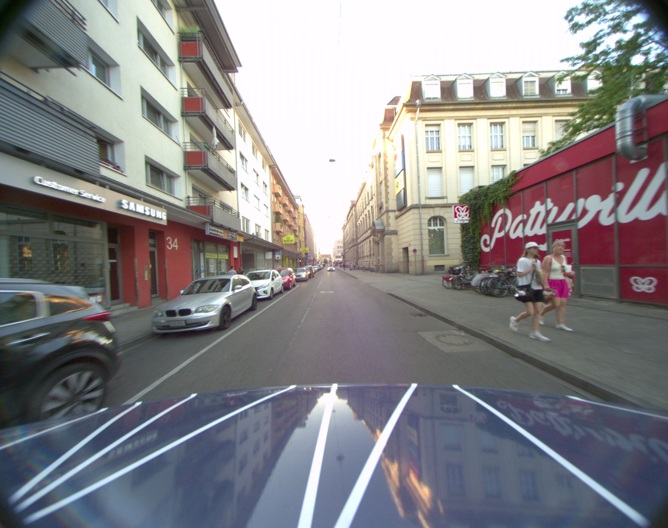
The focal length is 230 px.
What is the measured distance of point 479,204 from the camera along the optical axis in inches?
474

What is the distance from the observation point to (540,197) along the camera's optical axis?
8881 millimetres

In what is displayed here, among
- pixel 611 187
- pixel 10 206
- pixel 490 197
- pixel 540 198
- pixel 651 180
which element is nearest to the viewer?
pixel 10 206

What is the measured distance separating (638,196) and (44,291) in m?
19.4

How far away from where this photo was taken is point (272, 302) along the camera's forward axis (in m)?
11.5

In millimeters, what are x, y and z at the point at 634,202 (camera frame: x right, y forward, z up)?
(7888, 6179, 1692)

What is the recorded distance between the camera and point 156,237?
10569 millimetres

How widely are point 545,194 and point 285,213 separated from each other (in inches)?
1406

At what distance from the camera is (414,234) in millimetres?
24155

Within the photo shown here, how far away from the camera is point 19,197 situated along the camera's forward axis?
5.64m

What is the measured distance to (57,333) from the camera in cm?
241

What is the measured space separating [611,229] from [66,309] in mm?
11792

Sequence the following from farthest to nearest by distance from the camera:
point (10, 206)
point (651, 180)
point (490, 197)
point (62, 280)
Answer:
point (62, 280)
point (490, 197)
point (651, 180)
point (10, 206)

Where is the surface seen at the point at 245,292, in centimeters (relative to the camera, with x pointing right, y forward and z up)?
(-308, 807, -90)

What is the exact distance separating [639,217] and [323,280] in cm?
2077

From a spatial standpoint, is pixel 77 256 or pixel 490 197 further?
pixel 77 256

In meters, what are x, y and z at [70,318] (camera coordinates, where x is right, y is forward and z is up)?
(-2.92, 2.59, -0.57)

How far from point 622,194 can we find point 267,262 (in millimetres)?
27728

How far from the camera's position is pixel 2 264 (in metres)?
5.57

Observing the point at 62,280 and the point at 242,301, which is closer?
the point at 242,301

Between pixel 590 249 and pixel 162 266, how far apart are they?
16090mm

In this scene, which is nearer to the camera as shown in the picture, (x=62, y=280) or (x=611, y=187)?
(x=611, y=187)

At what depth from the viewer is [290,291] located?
50.4 feet
